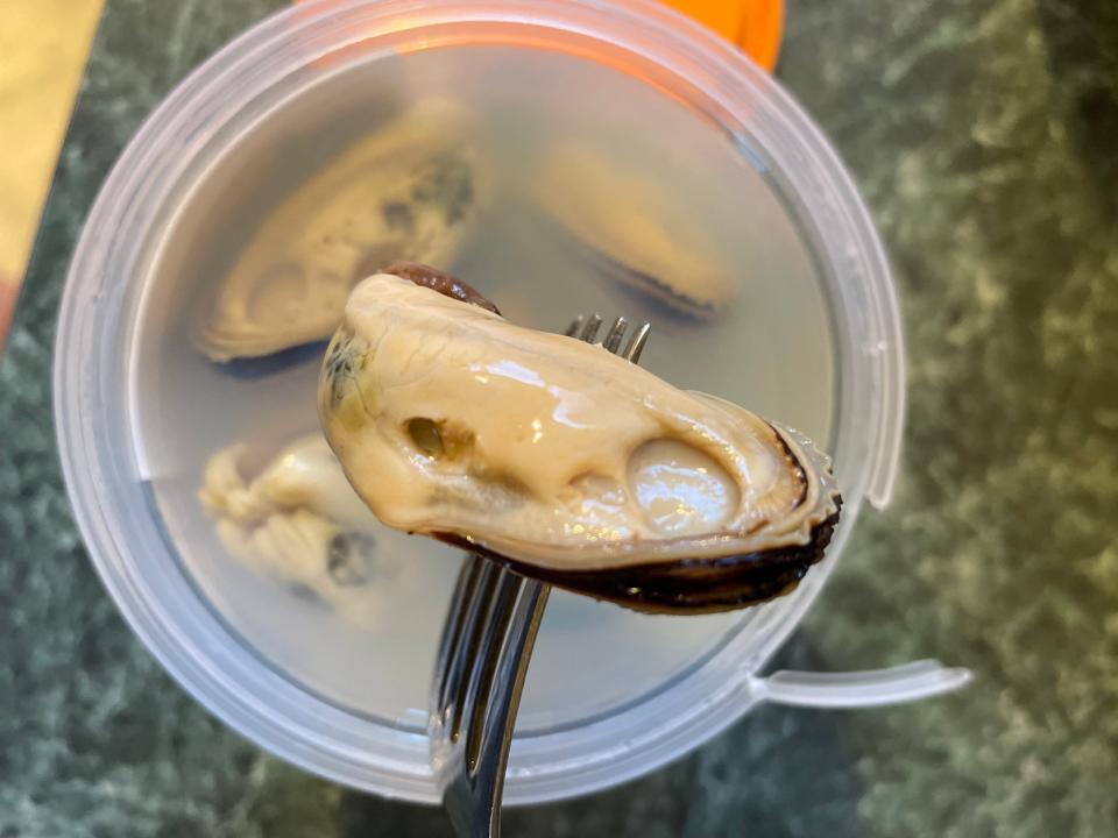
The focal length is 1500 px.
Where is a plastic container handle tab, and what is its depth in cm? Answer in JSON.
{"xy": [862, 686], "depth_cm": 20.2}
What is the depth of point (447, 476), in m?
0.136
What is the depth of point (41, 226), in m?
0.210
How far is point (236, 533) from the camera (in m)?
0.192
